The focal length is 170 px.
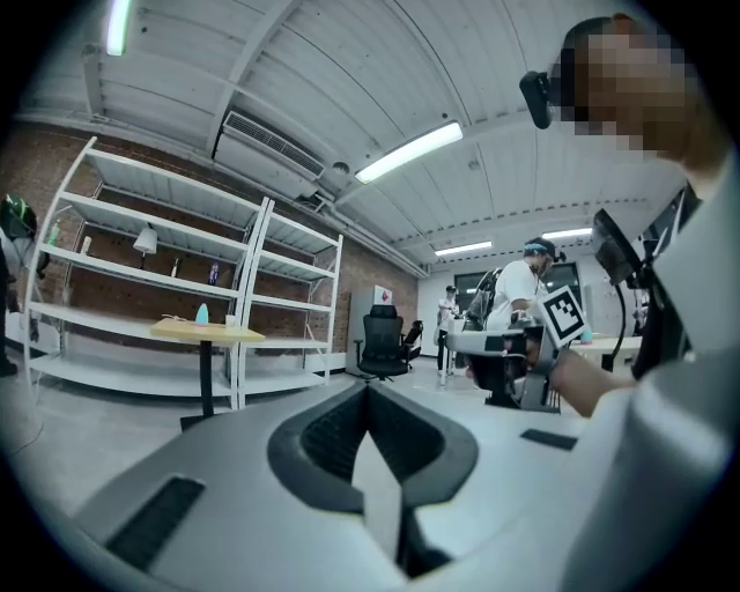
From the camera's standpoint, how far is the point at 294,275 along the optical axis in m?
2.216

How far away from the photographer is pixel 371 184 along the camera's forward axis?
6.548 ft

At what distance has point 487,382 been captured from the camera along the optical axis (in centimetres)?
21.7

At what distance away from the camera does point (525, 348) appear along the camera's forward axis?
17.7 cm

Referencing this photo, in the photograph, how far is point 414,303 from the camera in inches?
201.17

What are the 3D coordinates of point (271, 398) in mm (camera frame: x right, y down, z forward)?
(-1007, 1055, 1497)

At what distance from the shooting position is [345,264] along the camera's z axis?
3.119 metres

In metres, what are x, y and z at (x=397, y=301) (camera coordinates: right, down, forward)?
(0.698, 0.145, 4.371)

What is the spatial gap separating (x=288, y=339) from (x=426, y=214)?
116.93 inches

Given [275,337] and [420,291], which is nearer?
[275,337]

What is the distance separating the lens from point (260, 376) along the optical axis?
1620mm

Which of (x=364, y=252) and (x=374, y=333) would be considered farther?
(x=364, y=252)

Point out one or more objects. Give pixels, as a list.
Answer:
- white-shirted person (522, 289)

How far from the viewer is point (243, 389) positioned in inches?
46.91

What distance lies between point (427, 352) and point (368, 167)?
15.387 ft

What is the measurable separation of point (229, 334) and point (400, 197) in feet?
9.165

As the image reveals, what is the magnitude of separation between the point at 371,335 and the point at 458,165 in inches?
96.82

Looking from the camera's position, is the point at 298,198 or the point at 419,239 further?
the point at 419,239
